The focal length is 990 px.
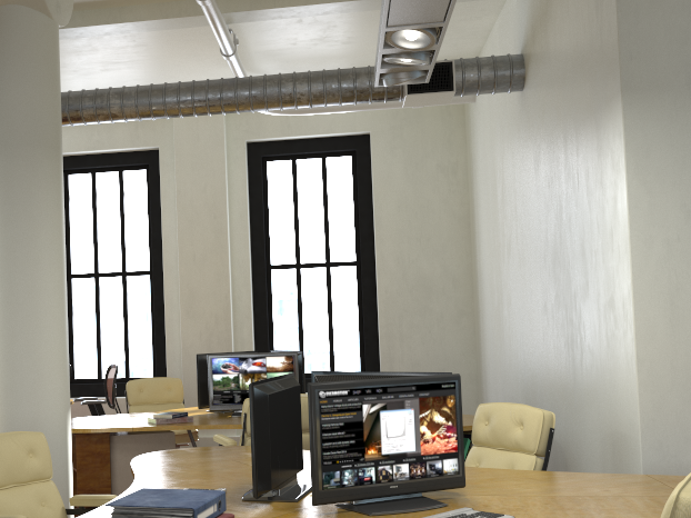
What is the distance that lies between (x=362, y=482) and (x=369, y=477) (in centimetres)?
4

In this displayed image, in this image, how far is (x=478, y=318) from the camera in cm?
1241

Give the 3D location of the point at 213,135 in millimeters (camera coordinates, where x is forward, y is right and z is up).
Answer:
(12663, -1690, 1598)

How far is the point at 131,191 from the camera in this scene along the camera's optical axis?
1949 centimetres

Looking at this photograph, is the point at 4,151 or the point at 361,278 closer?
the point at 4,151

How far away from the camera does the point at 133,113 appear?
8808 millimetres

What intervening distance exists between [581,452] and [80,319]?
13617mm

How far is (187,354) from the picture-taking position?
12.5 m

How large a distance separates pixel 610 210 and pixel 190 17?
167 inches

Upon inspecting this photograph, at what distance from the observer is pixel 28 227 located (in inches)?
244

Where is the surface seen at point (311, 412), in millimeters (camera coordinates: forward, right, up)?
(4132, -143, -640)

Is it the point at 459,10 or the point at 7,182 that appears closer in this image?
the point at 7,182

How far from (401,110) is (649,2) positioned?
7.04 meters

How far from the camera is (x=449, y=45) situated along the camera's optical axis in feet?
35.9

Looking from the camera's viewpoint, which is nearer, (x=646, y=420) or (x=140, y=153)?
(x=646, y=420)

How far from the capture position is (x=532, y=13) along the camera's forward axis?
27.4ft

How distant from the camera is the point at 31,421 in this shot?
6.10 metres

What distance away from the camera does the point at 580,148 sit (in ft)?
22.7

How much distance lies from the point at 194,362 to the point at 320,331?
8049 millimetres

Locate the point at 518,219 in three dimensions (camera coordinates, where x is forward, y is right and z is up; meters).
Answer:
(9.38, 1.51, 0.35)

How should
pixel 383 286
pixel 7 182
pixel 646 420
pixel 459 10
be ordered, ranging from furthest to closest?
1. pixel 383 286
2. pixel 459 10
3. pixel 7 182
4. pixel 646 420

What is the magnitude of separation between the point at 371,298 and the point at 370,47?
3527 millimetres

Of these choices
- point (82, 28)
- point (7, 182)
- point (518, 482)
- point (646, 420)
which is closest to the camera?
point (518, 482)
